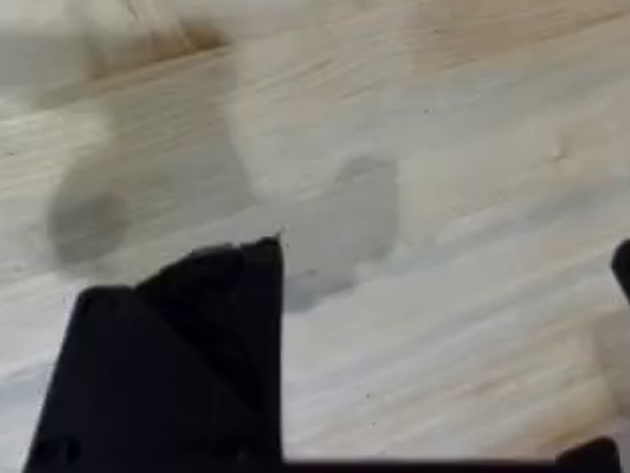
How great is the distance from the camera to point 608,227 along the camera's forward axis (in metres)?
0.501

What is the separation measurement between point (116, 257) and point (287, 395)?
5.21 inches

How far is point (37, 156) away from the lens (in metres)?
0.378

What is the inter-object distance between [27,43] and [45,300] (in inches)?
5.32

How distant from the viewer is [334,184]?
434mm

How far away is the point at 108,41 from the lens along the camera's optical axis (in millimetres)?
380

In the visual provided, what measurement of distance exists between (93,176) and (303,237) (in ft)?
0.408

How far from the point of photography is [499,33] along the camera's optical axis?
0.454 m

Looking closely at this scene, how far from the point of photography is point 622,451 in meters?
0.532

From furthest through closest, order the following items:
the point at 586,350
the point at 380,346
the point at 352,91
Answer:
1. the point at 586,350
2. the point at 380,346
3. the point at 352,91

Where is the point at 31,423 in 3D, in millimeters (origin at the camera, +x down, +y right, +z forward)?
(101, -154, 397)

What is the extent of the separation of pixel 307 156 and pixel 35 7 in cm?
16.7

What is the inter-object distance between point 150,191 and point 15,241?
75 mm

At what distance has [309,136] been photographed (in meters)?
0.424

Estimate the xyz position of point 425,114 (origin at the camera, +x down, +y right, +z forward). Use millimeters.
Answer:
(-74, 66, 446)

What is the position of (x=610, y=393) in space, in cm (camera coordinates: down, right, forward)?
(10.7, 20.3, 52.2)

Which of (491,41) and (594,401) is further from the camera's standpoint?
(594,401)

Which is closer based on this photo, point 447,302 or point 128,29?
point 128,29

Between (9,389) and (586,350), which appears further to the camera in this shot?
(586,350)

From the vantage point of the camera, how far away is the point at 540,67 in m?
0.466

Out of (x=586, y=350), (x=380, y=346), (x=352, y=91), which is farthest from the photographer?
(x=586, y=350)

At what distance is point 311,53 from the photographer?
0.417 metres

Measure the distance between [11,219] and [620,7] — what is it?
1.299ft
